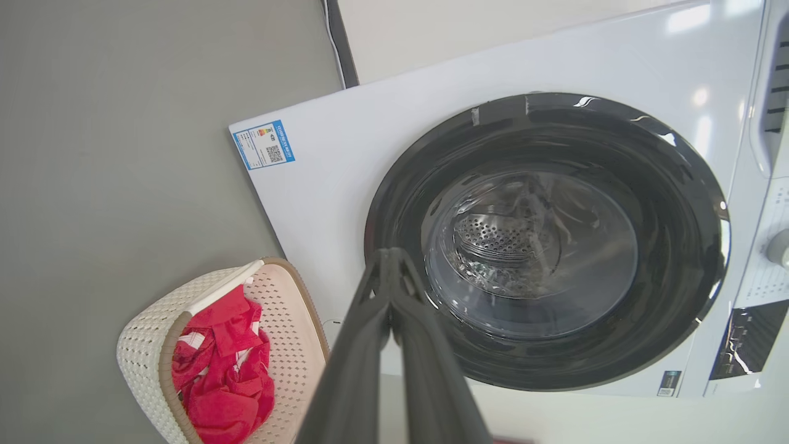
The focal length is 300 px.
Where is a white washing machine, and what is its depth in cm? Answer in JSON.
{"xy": [565, 164], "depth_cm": 35.9}
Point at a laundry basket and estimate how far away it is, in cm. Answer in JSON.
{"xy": [275, 288], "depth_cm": 46.7}
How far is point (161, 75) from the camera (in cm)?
42.5
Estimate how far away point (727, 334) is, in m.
0.39
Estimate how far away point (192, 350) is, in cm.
39.3
